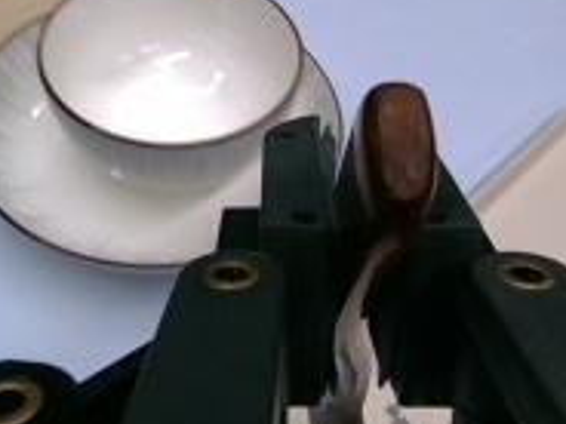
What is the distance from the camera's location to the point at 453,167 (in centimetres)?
36.6

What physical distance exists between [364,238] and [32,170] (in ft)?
0.89

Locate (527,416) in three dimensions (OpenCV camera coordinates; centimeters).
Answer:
(2.3, 1.9, 6.3)

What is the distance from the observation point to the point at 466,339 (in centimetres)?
8.3

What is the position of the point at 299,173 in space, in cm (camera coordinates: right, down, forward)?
(0.2, -0.6, 9.6)

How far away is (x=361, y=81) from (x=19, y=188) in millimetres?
200

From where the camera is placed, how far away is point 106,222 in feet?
1.01

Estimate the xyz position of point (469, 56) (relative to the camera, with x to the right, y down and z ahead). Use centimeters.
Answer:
(12.0, -10.0, 42.3)

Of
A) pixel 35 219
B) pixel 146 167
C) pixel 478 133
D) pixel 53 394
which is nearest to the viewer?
pixel 53 394

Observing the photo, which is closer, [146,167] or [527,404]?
[527,404]

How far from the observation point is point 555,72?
0.43 m

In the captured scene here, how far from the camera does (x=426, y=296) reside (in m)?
0.09

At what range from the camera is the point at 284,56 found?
0.30m

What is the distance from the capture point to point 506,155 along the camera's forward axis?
0.38 meters

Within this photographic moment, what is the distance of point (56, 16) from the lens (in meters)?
0.29

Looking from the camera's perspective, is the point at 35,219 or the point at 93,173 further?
the point at 93,173

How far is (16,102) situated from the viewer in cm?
33.0

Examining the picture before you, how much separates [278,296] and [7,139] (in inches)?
11.10

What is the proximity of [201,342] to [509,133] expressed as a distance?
14.03 inches

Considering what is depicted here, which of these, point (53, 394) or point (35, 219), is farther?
point (35, 219)

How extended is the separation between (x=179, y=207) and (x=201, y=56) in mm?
73

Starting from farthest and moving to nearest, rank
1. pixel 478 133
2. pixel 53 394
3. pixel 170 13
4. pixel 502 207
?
pixel 478 133 > pixel 502 207 > pixel 170 13 > pixel 53 394
